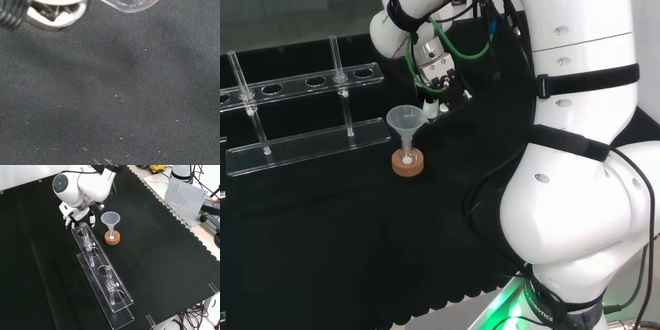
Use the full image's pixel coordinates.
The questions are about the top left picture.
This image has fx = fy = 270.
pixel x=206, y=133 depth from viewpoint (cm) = 16.7
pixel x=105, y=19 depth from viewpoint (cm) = 18.4
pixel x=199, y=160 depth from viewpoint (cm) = 15.8
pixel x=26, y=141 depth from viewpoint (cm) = 13.8
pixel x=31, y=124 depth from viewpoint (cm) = 14.2
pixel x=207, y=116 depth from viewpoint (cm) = 17.2
